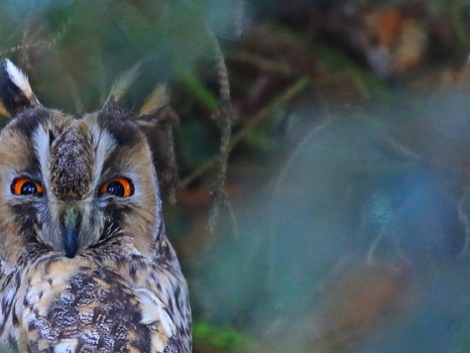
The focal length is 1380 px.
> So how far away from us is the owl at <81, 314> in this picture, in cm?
96.1 cm.
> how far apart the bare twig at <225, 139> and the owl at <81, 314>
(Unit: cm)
16.5 cm.
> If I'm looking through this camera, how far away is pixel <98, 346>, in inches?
37.3 in.
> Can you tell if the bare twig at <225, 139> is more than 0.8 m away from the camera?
Yes.
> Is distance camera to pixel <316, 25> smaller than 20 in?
No.
